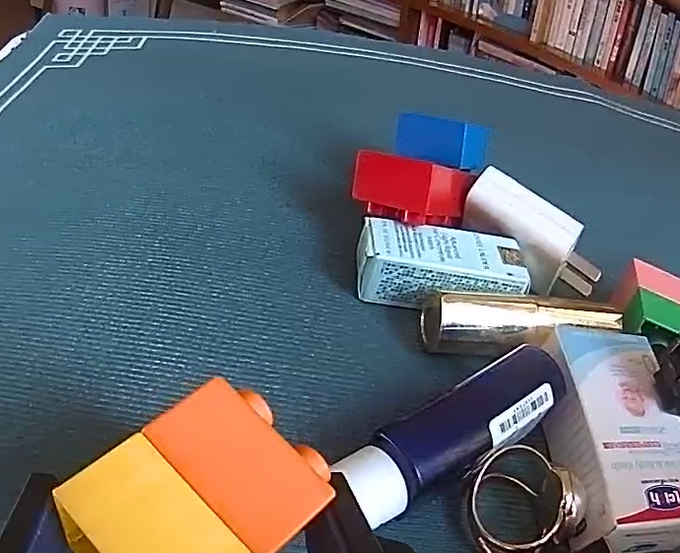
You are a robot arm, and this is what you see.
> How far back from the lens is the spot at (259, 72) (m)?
0.393
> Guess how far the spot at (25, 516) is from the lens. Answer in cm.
8.3
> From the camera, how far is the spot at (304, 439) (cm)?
17.7
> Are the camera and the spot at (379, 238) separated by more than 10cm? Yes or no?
Yes.
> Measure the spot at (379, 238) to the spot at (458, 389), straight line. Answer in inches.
2.8
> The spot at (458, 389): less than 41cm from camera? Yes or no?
Yes.
